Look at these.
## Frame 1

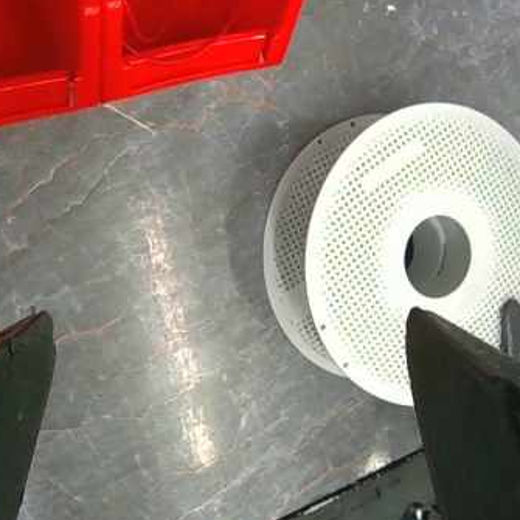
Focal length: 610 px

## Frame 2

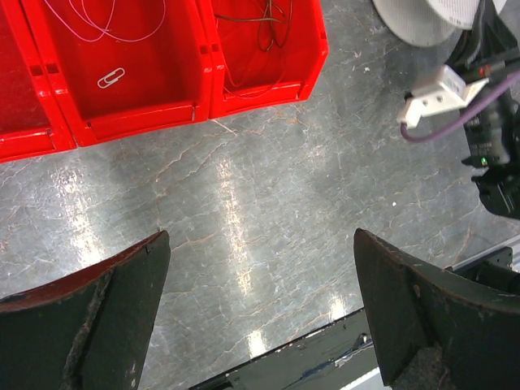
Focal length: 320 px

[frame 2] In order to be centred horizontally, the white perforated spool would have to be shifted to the left.
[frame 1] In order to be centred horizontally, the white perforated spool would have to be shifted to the left.
